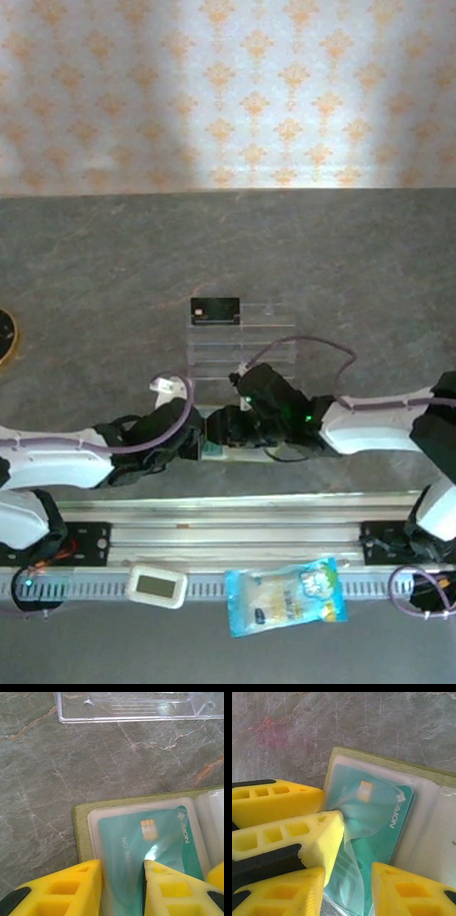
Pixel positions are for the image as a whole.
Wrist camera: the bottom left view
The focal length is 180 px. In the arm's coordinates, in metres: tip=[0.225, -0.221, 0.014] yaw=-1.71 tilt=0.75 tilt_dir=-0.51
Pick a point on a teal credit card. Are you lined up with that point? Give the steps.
Teal credit card: at (157, 841)
Where the gripper would land, going straight down: (120, 872)
Error right in the picture ≈ 0.021 m
Error up in the picture ≈ 0.015 m
Picture right, in the arm's axes = (cos(yaw), sin(yaw)) = (cos(-1.71), sin(-1.71)) = (-0.139, -0.990)
Picture up, in the arm's axes = (-sin(yaw), cos(yaw)) = (0.990, -0.139)
Move = error right * picture right + error up * picture up = 0.021 * (-0.139, -0.990) + 0.015 * (0.990, -0.139) = (0.012, -0.023) m
Goal = tip + move = (0.225, -0.221) + (0.012, -0.023) = (0.237, -0.244) m
Length of the move = sqrt(0.012^2 + (-0.023)^2) = 0.026 m
Lined up (within 0.02 m)? 0.026 >= 0.02, so no
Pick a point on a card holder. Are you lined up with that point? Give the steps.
Card holder: at (80, 831)
Where the gripper would land, going straight down: (120, 872)
Error right in the picture ≈ -0.020 m
Error up in the picture ≈ 0.020 m
Picture right, in the arm's axes = (cos(yaw), sin(yaw)) = (cos(-1.71), sin(-1.71)) = (-0.139, -0.990)
Picture up, in the arm's axes = (-sin(yaw), cos(yaw)) = (0.990, -0.139)
Move = error right * picture right + error up * picture up = -0.020 * (-0.139, -0.990) + 0.020 * (0.990, -0.139) = (0.023, 0.017) m
Goal = tip + move = (0.225, -0.221) + (0.023, 0.017) = (0.248, -0.204) m
Length of the move = sqrt(0.023^2 + 0.017^2) = 0.029 m
Lined up (within 0.02 m)? 0.029 >= 0.02, so no
